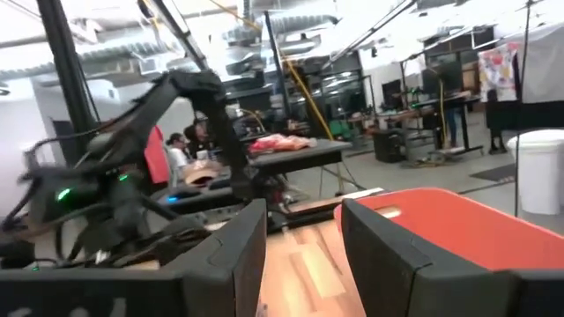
Prompt: For alignment with the orange tub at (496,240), what lateral step should the arm take?
Response: It comes to 26.1 centimeters to the right.

Prompt: Please tell me how far I should go up or down in the gripper frame to center on the orange tub.
Response: The orange tub is 16.4 centimeters down.

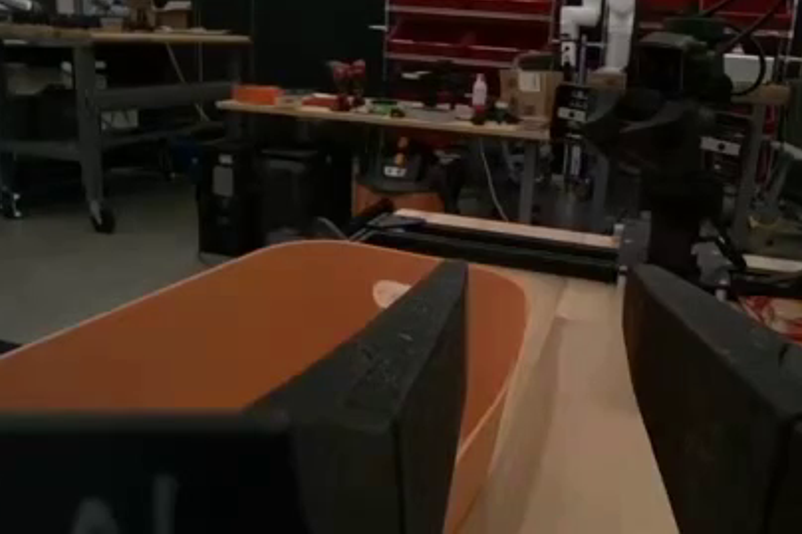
Prompt: For alignment with the orange tub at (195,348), what lateral step should the arm take?
Response: It comes to 18.4 centimeters to the left.

Prompt: Please tell me how far I should go up or down in the gripper frame to center on the orange tub.
Response: The orange tub is 15.9 centimeters down.

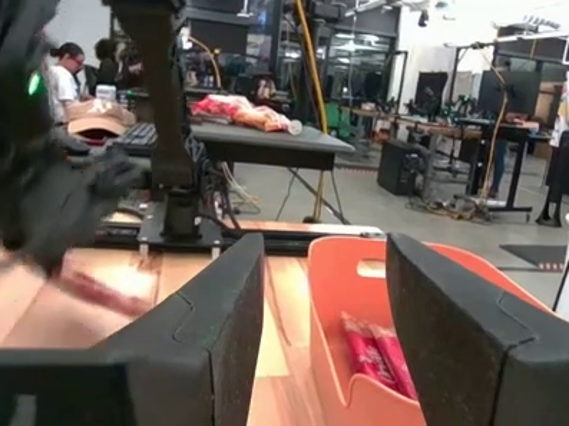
Prompt: For alignment with the orange tub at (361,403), what lateral step should the arm take?
Response: It comes to 3.3 centimeters to the right.

Prompt: Please tell me how far I should go up or down in the gripper frame to center on the orange tub.
Response: The orange tub is 16.2 centimeters down.

